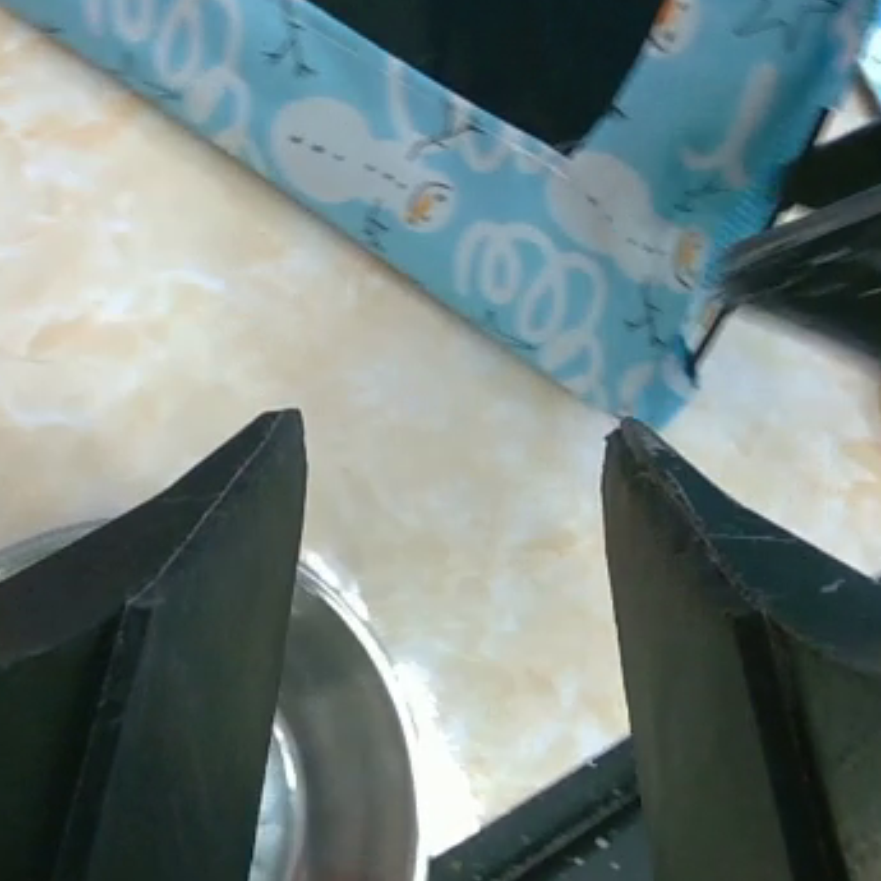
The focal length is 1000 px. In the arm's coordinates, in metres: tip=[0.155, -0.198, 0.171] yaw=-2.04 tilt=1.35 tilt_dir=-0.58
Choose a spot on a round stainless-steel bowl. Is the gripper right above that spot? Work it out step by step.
Round stainless-steel bowl: at (340, 861)
Going straight down, the gripper lands at: (208, 611)
Gap right in the picture: about 0.035 m
Gap up in the picture: about -0.063 m
Picture right, in the arm's axes = (cos(yaw), sin(yaw)) = (cos(-2.04), sin(-2.04)) = (-0.452, -0.892)
Picture up, in the arm's axes = (-sin(yaw), cos(yaw)) = (0.892, -0.452)
Move = gap right * picture right + gap up * picture up = 0.035 * (-0.452, -0.892) + (-0.063) * (0.892, -0.452) = (-0.072, -0.003) m
New position = tip + move = (0.155, -0.198) + (-0.072, -0.003) = (0.083, -0.201) m
Distance to move = sqrt((-0.072)^2 + (-0.003)^2) = 0.072 m
Lined up (within 0.02 m)? 0.072 >= 0.02, so no
